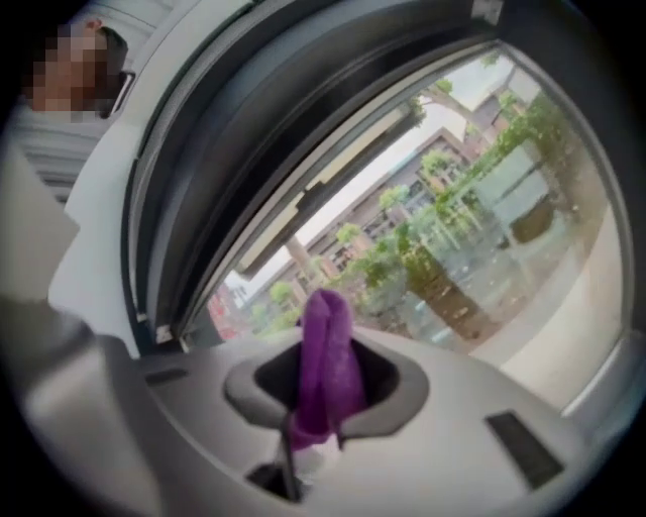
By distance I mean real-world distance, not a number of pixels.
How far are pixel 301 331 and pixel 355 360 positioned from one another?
0.124ft

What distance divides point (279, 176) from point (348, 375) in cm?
15.9

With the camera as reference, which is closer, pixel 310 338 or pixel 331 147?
pixel 310 338

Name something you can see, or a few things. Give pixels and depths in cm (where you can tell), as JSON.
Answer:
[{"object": "cloth", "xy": [328, 328], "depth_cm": 8.5}, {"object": "glass", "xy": [474, 217]}]

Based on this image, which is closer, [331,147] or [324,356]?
[324,356]

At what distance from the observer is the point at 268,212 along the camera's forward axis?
0.16 meters

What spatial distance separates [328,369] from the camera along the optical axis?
0.07m

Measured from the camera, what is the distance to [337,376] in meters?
0.07

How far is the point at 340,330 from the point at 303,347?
0.02 m

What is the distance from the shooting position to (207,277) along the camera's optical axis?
18.6cm

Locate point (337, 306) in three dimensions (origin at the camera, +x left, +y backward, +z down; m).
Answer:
(-0.008, -0.091, 0.032)

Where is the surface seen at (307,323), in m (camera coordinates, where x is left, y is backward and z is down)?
(0.011, -0.086, 0.041)

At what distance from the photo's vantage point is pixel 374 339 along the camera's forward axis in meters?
0.08

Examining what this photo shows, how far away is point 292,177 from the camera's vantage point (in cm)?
13.4

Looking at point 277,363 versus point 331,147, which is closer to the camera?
point 277,363

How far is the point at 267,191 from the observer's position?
5.32 inches

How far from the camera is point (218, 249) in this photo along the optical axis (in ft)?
0.52

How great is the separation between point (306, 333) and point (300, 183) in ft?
0.44
